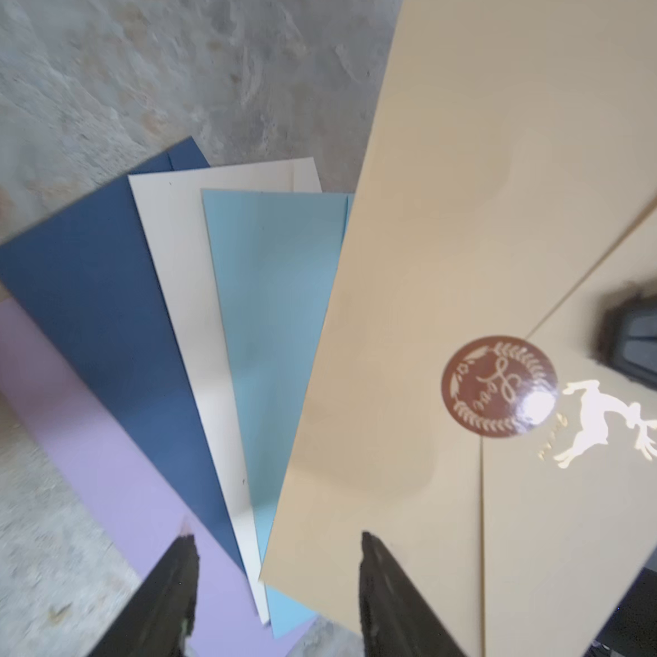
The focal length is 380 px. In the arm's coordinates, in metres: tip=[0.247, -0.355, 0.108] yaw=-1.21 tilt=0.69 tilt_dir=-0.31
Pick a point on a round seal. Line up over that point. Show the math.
Round seal: at (499, 382)
Spot straight below the gripper: (189, 455)
Offset right in the picture ~ 0.071 m
Offset up in the picture ~ 0.036 m
Picture right, in the arm's axes = (cos(yaw), sin(yaw)) = (cos(-1.21), sin(-1.21)) = (0.353, -0.936)
Picture up, in the arm's axes = (-sin(yaw), cos(yaw)) = (0.936, 0.353)
Move = offset right * picture right + offset up * picture up = 0.071 * (0.353, -0.936) + 0.036 * (0.936, 0.353) = (0.059, -0.054) m
Target = tip + move = (0.247, -0.355) + (0.059, -0.054) = (0.306, -0.409) m
Length of the move = sqrt(0.059**2 + (-0.054)**2) = 0.080 m
Lined up already (within 0.02 m)? 0.080 >= 0.02, so no
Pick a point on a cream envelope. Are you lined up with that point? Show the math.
Cream envelope: at (166, 192)
Spot straight below the gripper: (189, 455)
Offset right in the picture ~ -0.013 m
Offset up in the picture ~ 0.118 m
Picture right, in the arm's axes = (cos(yaw), sin(yaw)) = (cos(-1.21), sin(-1.21)) = (0.353, -0.936)
Picture up, in the arm's axes = (-sin(yaw), cos(yaw)) = (0.936, 0.353)
Move = offset right * picture right + offset up * picture up = -0.013 * (0.353, -0.936) + 0.118 * (0.936, 0.353) = (0.106, 0.054) m
Target = tip + move = (0.247, -0.355) + (0.106, 0.054) = (0.353, -0.301) m
Length of the move = sqrt(0.106**2 + 0.054**2) = 0.119 m
Lined up (within 0.02 m)? 0.119 >= 0.02, so no
